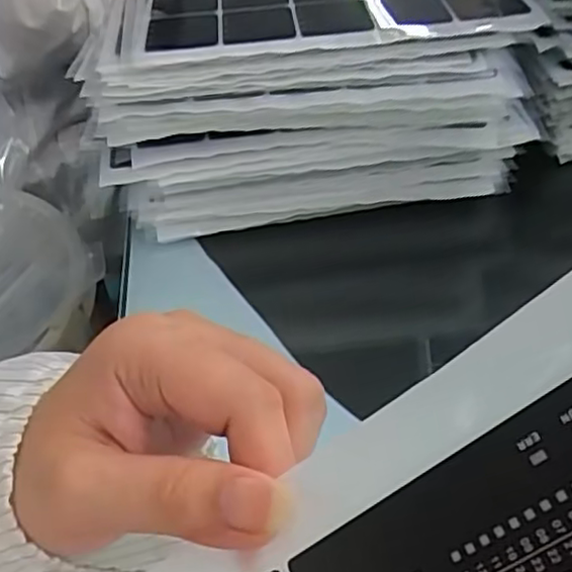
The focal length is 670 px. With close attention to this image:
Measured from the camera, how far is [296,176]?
0.50 metres

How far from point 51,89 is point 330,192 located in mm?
549

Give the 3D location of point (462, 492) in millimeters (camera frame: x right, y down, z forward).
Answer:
(36, 42, 138)

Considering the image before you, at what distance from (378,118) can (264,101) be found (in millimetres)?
81

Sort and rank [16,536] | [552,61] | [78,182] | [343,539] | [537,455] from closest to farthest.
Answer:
[537,455] < [343,539] < [16,536] < [552,61] < [78,182]

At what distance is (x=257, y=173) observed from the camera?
497 millimetres

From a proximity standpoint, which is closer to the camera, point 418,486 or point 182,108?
point 418,486

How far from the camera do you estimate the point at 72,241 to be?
0.84 metres

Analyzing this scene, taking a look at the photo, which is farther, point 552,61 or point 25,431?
point 552,61

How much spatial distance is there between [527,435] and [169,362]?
0.09 meters

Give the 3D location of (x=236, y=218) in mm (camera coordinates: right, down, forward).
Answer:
(-38, -52, 525)

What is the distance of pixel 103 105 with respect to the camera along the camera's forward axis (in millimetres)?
454

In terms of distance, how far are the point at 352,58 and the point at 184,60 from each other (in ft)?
0.36

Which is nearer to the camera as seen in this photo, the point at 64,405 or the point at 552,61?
the point at 64,405

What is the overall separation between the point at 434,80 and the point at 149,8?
210mm

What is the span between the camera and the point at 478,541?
133 millimetres

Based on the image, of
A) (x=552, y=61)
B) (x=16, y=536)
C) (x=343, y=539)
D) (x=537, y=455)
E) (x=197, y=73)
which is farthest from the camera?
(x=552, y=61)

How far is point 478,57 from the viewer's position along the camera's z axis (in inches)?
18.06

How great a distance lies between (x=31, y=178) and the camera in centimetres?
97.3

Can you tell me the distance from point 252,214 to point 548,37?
0.26 metres

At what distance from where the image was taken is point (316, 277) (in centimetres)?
55.4

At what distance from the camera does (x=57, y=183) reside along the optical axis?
3.229 feet

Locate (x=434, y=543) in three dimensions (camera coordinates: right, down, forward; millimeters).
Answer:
(30, 53, 138)
